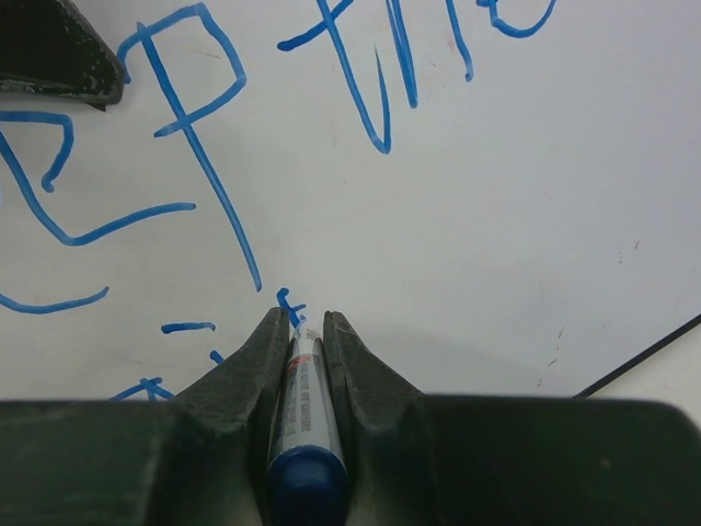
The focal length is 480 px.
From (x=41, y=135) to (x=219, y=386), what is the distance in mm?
113

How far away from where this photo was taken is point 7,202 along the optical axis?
14.5 cm

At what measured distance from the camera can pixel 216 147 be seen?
0.530 feet

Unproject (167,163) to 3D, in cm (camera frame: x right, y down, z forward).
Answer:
(-6.3, -3.4, 15.8)

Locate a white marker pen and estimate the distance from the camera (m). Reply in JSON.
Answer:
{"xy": [303, 406], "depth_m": 0.089}

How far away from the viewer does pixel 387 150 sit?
0.601ft

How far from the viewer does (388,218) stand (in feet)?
0.64

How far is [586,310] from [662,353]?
8.8 cm

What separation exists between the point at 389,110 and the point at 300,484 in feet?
0.47

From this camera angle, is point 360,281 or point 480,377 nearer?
point 360,281

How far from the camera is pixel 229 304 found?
0.605 feet

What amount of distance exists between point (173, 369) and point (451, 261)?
0.13 metres

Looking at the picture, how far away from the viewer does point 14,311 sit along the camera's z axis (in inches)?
6.22

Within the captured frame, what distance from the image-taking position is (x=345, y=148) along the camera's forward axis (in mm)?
178

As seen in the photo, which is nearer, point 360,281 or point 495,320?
point 360,281

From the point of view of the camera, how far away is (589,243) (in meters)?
0.23

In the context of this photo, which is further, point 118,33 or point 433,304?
point 433,304

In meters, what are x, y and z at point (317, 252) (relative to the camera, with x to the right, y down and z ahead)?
(-0.014, -0.004, 0.189)
